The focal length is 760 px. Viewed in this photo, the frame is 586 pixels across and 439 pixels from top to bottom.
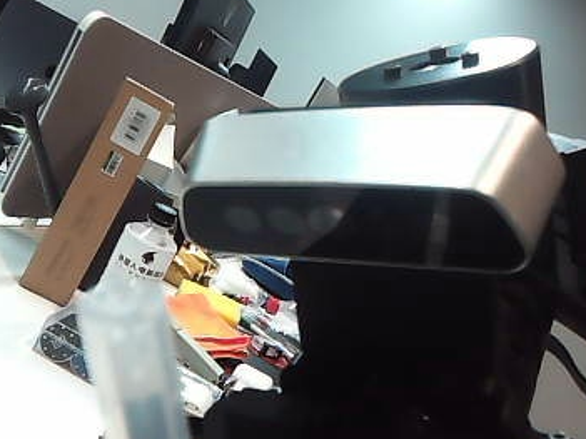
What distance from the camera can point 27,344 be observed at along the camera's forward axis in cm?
81.4

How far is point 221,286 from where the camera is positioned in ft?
4.48

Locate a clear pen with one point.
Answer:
[139,418]

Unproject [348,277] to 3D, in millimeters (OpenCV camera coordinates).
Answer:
(13, 14, 185)

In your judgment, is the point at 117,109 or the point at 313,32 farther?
the point at 313,32

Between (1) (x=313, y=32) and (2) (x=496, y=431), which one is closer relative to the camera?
(2) (x=496, y=431)

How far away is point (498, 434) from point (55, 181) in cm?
90.4

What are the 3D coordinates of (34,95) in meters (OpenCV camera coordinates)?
(-0.326, -0.156, 0.950)

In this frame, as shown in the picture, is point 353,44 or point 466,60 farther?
point 353,44

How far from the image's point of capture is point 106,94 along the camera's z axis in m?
1.09

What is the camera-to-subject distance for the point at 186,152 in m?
1.40

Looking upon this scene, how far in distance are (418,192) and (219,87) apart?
1.28 meters

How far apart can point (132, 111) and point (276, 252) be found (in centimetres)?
79.6

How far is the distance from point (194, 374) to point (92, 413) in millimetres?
155

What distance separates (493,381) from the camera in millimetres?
185

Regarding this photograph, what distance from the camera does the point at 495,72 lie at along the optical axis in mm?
226

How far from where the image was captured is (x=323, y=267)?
0.611 ft

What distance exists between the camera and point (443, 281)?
0.583ft
